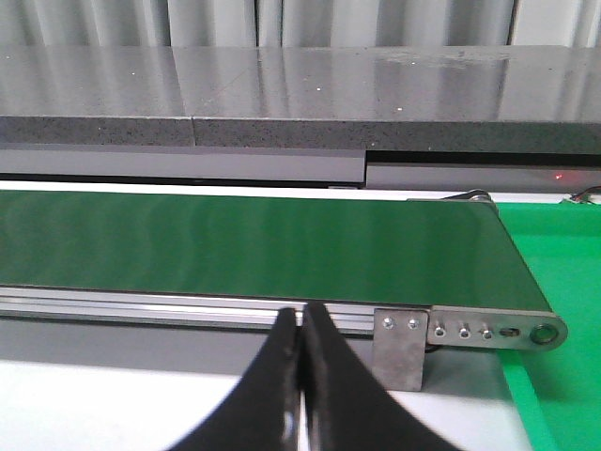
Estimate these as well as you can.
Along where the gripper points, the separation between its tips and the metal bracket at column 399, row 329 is 0.146 m.
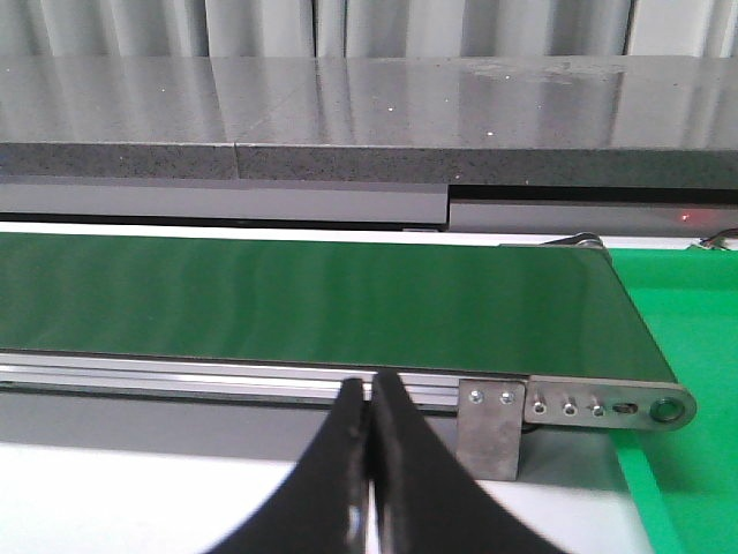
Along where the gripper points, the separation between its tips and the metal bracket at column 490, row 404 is 0.145 m.
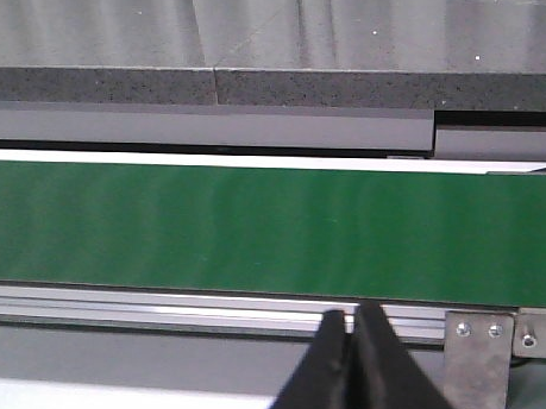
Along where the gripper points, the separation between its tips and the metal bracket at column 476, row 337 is 0.144 m.
